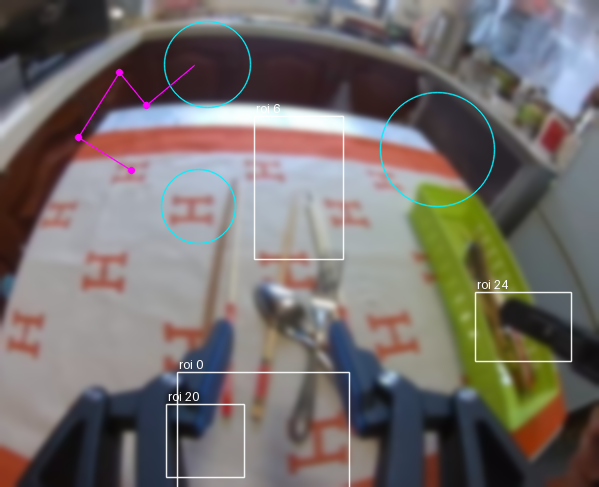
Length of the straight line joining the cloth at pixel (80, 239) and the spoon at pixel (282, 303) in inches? Just about 8.7 inches.
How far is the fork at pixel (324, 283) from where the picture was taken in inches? 9.8 inches.
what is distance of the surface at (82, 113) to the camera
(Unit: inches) It's roughly 15.3 inches from the lens.
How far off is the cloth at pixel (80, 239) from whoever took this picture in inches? Maybe 8.6 inches.
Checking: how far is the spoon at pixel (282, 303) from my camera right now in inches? Estimated at 8.6 inches.
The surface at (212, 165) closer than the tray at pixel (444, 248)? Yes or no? No.
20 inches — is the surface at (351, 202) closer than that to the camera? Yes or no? Yes.
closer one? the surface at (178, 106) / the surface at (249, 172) The surface at (249, 172) is closest.
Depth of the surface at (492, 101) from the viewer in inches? Close to 25.8 inches.
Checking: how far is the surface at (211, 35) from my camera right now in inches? Estimated at 26.5 inches.
